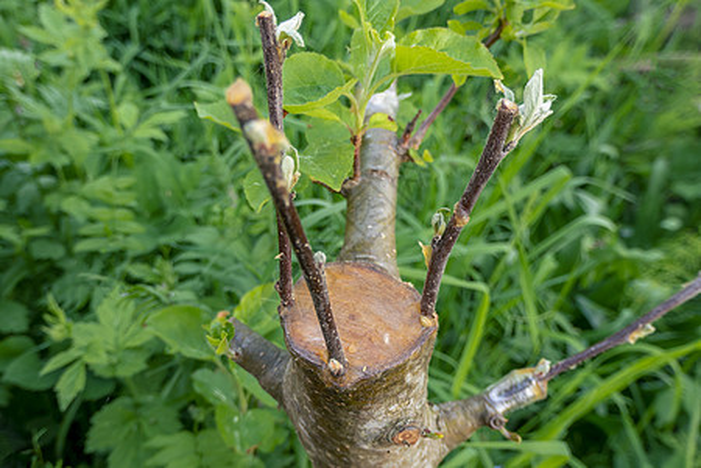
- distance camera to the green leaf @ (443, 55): 33.8 centimeters
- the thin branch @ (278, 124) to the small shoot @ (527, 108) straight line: 10.6 centimeters
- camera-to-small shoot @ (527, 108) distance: 29.8 centimeters
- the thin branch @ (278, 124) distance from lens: 32.2 centimeters
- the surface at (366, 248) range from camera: 43.6 centimeters
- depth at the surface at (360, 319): 37.3 centimeters
